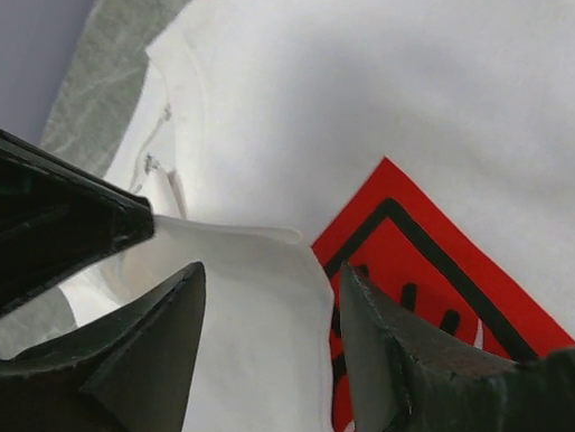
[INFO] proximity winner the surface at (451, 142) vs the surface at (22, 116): the surface at (451, 142)
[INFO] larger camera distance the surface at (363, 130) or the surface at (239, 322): the surface at (239, 322)
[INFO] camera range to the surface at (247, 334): 0.224 m
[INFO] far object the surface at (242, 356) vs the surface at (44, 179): the surface at (242, 356)
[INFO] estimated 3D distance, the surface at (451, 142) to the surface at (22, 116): 0.439 m
